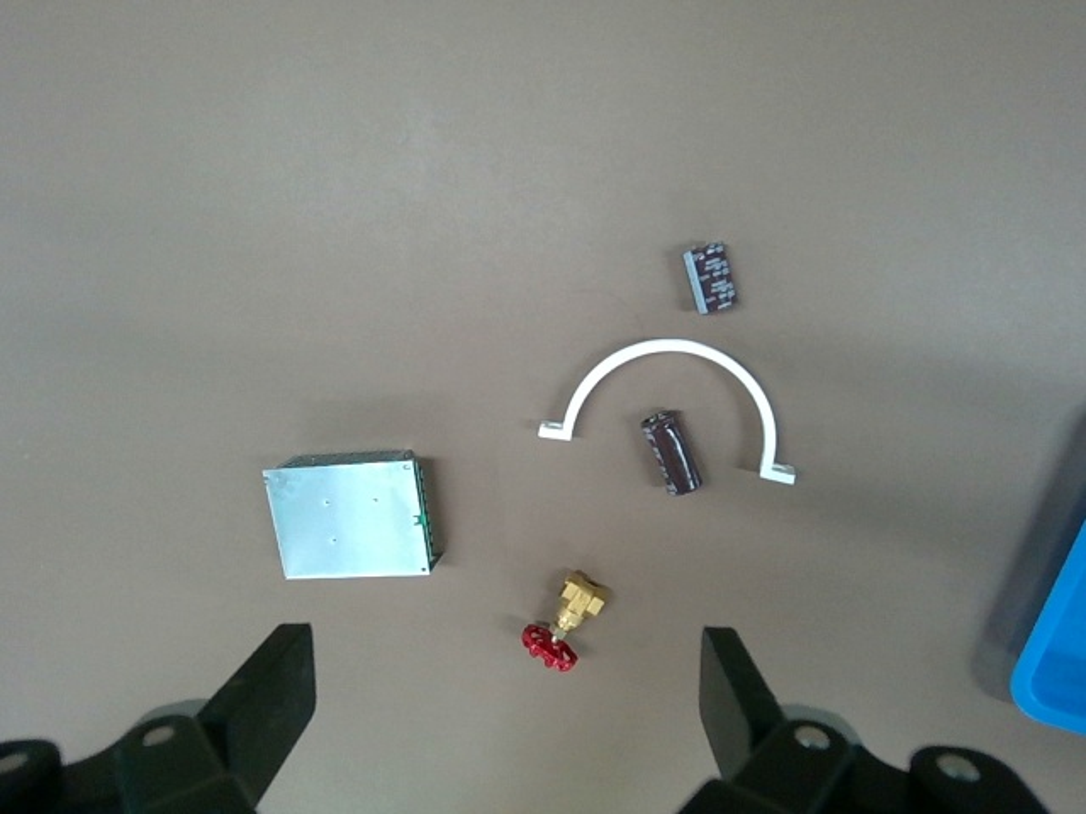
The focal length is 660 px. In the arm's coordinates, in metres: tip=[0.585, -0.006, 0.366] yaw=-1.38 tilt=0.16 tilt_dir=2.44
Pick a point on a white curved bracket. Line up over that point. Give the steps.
White curved bracket: pixel (560, 431)
Going straight down, the gripper lands at: (592, 404)
Gap right in the image ≈ -0.024 m
Gap up in the image ≈ -0.018 m
Image right, in the arm's axes = (cos(yaw), sin(yaw)) = (cos(-1.38), sin(-1.38)) = (0.190, -0.982)
Image up, in the arm's axes = (-sin(yaw), cos(yaw)) = (0.982, 0.190)
Move = gap right × image right + gap up × image up = -0.024 × (0.190, -0.982) + (-0.018) × (0.982, 0.190) = (-0.022, 0.020) m
Goal = tip + move = (0.585, -0.006) + (-0.022, 0.020) = (0.563, 0.014) m
Distance to move = √((-0.022)² + 0.020²) = 0.030 m
Already lined up (within 0.02 m)? 0.030 ≥ 0.02, so no
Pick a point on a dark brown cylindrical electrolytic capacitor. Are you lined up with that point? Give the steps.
Dark brown cylindrical electrolytic capacitor: pixel (662, 428)
Going straight down, the gripper lands at: (592, 404)
Gap right in the image ≈ 0.054 m
Gap up in the image ≈ -0.015 m
Image right, in the arm's axes = (cos(yaw), sin(yaw)) = (cos(-1.38), sin(-1.38)) = (0.190, -0.982)
Image up, in the arm's axes = (-sin(yaw), cos(yaw)) = (0.982, 0.190)
Move = gap right × image right + gap up × image up = 0.054 × (0.190, -0.982) + (-0.015) × (0.982, 0.190) = (-0.004, -0.056) m
Goal = tip + move = (0.585, -0.006) + (-0.004, -0.056) = (0.581, -0.062) m
Distance to move = √((-0.004)² + (-0.056)²) = 0.056 m
Lined up (within 0.02 m)? 0.056 ≥ 0.02, so no
